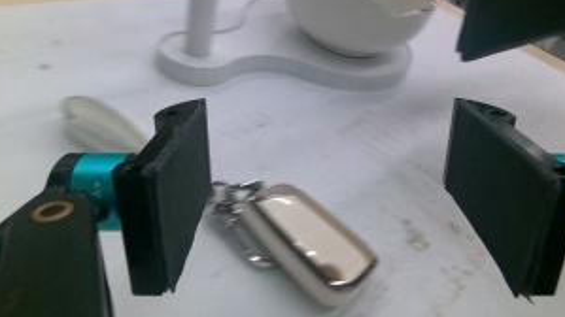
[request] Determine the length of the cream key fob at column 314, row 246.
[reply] 3 in
